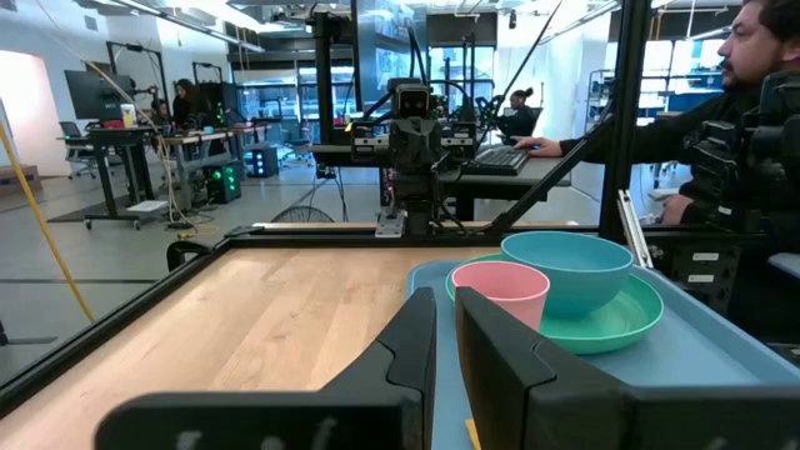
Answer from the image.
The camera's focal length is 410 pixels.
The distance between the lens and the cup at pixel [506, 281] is 38.6 cm.
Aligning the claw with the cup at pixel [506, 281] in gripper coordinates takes 8.8 cm right and 12.3 cm down.
